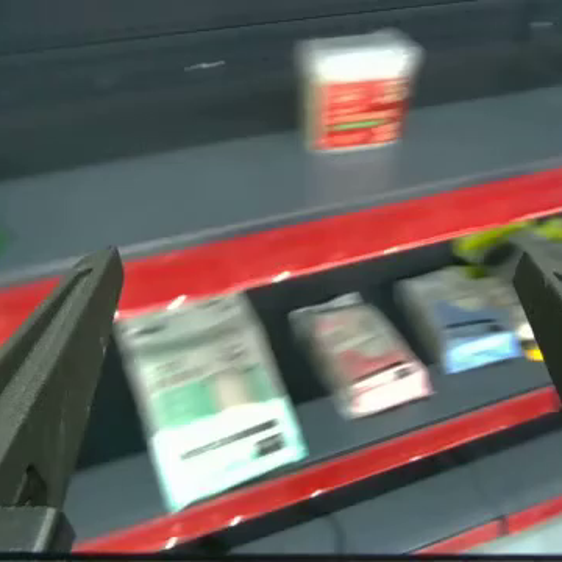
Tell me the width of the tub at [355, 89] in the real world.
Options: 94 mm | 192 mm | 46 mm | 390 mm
94 mm
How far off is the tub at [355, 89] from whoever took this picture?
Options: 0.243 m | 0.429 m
0.429 m
